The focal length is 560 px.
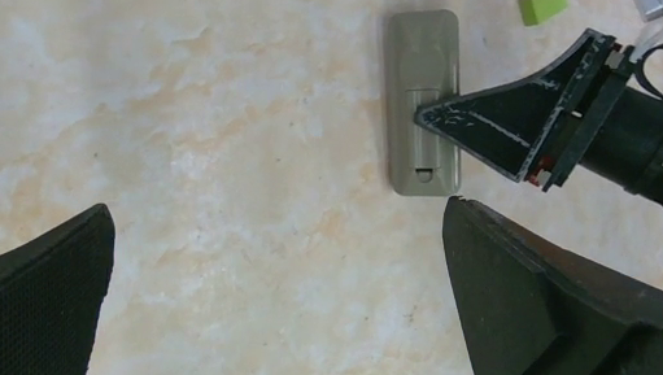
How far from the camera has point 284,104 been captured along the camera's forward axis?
0.37 m

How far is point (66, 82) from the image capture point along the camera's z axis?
286mm

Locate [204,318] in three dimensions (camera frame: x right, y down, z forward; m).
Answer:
(-0.079, 0.080, 0.346)

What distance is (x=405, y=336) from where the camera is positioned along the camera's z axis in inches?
17.70

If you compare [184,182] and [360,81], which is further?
[360,81]

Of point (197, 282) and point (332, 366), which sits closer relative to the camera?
point (197, 282)

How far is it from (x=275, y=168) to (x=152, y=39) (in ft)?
0.37

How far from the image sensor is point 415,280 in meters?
0.45

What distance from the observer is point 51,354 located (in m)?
0.10

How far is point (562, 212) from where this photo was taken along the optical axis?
22.26 inches

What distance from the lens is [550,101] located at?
1.145 feet

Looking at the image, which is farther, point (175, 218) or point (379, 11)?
point (379, 11)

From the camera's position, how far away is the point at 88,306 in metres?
0.12

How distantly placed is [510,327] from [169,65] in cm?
26.1

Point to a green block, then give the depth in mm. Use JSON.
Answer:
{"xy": [544, 3], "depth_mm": 508}

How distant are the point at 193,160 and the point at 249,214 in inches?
2.06

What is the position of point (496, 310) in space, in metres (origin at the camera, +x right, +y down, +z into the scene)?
(0.034, 0.025, 0.121)

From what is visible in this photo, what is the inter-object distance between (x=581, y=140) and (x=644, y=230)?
1.275ft
